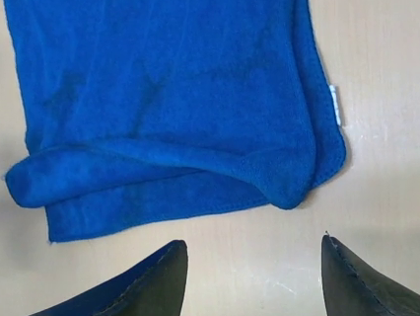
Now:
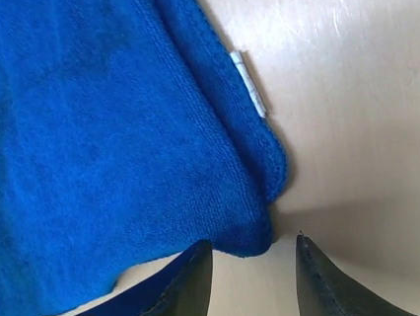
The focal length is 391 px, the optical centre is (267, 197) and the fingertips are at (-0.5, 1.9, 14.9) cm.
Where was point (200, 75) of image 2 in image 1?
[308, 95]
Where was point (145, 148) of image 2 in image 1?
[253, 131]
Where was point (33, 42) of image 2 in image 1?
[200, 53]
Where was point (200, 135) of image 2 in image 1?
[298, 127]
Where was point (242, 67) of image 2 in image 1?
[334, 94]
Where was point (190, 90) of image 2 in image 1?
[301, 100]
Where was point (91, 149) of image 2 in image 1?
[213, 126]
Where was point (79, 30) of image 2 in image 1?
[237, 52]
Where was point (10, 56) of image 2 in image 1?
[182, 58]
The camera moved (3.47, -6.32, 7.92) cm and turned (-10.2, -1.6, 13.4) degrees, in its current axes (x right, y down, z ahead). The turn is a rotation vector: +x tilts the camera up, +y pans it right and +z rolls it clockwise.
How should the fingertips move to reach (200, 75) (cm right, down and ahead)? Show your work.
In image 1: (308, 95)
Lens distortion: small
Corrected for the turn = (308, 95) rotated by (10.2, 1.6, -13.4) degrees = (287, 8)
Parallax in x = 287 - 200 = 87 px
Pixels from centre = 287 - 267 = 20 px
Depth = (focal length * move right - pixels from centre * move ahead) / parallax = (391 * 3.47 - 20 * 7.92) / 87 = (1356.77 - 158.4) / 87 = 1198.37 / 87 = 13.8 cm
Right of the camera = (x - centre x) * depth / focal length = (200 - 267) * 13.8 / 391 = -2.4 cm
Down from the camera = (y - centre y) * depth / focal length = (75 - 197) * 13.8 / 391 = -4.3 cm
From the fingertips = (right, down, depth) - fingertips = (-2.4, -4.3, 13.8) - (-0.5, 1.9, 14.9) = (-1.9, -6.2, -1.1) cm
Is that point where the fingertips would close? no
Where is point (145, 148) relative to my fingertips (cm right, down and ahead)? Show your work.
In image 1: (253, 131)
Lens distortion: small
Corrected for the turn = (253, 131) rotated by (10.2, 1.6, -13.4) degrees = (239, 61)
Parallax in x = 239 - 145 = 94 px
Pixels from centre = 239 - 267 = -28 px
Depth = (focal length * move right - pixels from centre * move ahead) / parallax = (391 * 3.47 - (-28) * 7.92) / 94 = (1356.77 - (-221.76)) / 94 = 1578.53 / 94 = 16.8 cm
Right of the camera = (x - centre x) * depth / focal length = (145 - 267) * 16.8 / 391 = -5.2 cm
Down from the camera = (y - centre y) * depth / focal length = (148 - 197) * 16.8 / 391 = -2.1 cm
From the fingertips = (right, down, depth) - fingertips = (-5.2, -2.1, 16.8) - (-0.5, 1.9, 14.9) = (-4.7, -4.0, 1.9) cm
Is that point where the fingertips would close? no
